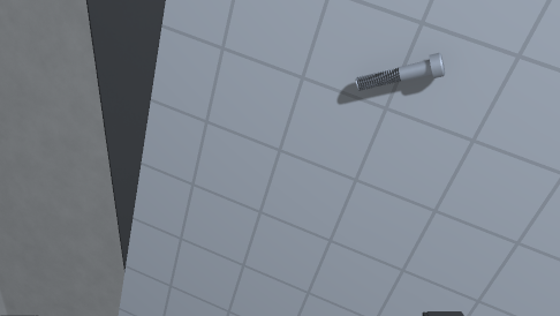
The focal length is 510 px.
**Question:** At what distance from the camera does the bolt at <403, 73> appear (centimeters)? Tell me briefly.
**Answer:** Estimated at 13.3cm.

**Question:** Depth-wise, which is further back, pixel <194, 17> or pixel <187, 157>? Tell me briefly.
**Answer:** Farther: pixel <187, 157>

**Question:** From the camera's point of view, is pixel <364, 51> more than 6.1cm away?
**Answer:** Yes

**Question:** Which is further into the scene, pixel <189, 239> or pixel <408, 219>? Tell me briefly.
**Answer:** Pixel <189, 239> is more distant.

